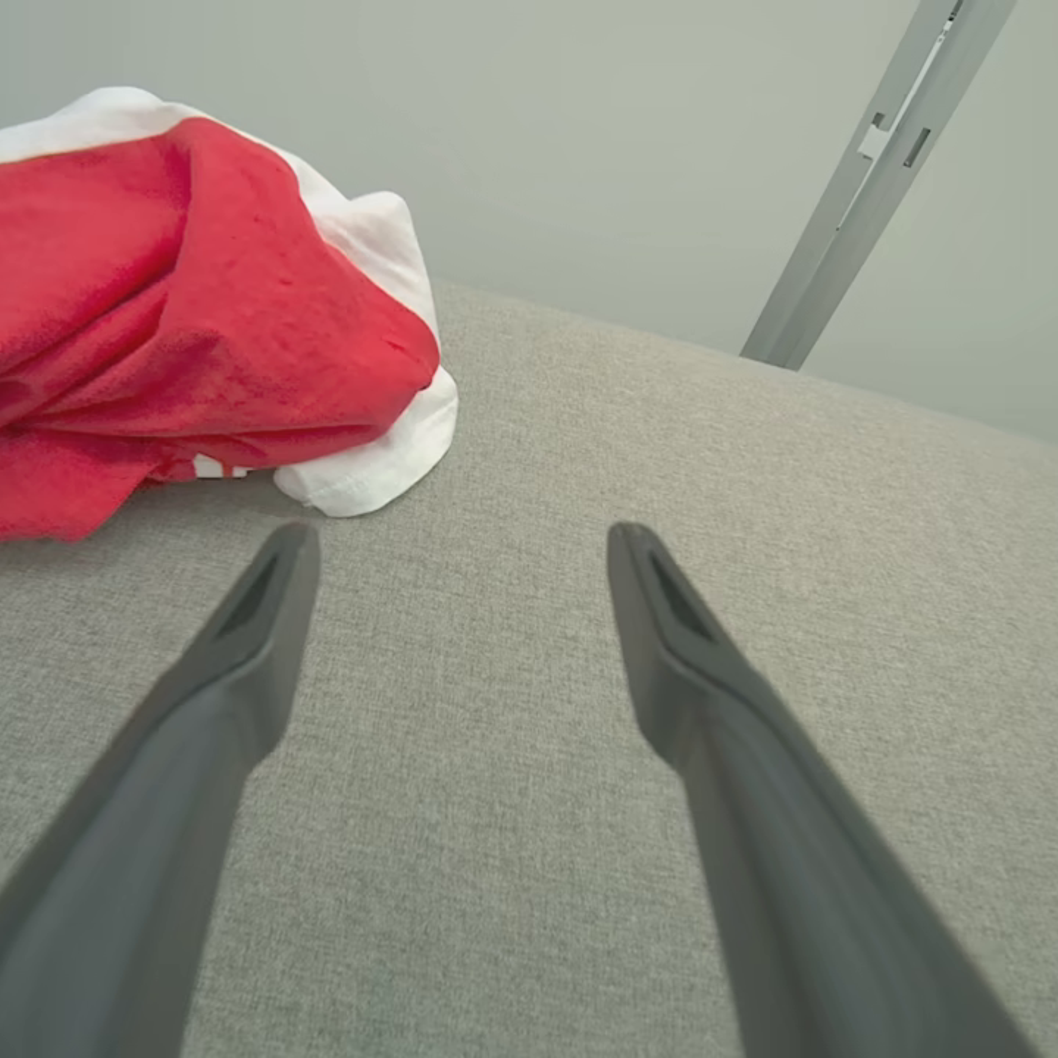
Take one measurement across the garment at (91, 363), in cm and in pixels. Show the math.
Actual span: about 13.8 cm
Edges: (70, 104), (104, 520)
Span in the image = sqrt((104 - 70)^2 + (520 - 104)^2) = 417 px
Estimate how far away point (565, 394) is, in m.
0.375
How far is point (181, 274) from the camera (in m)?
0.199
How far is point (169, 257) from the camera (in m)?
0.222
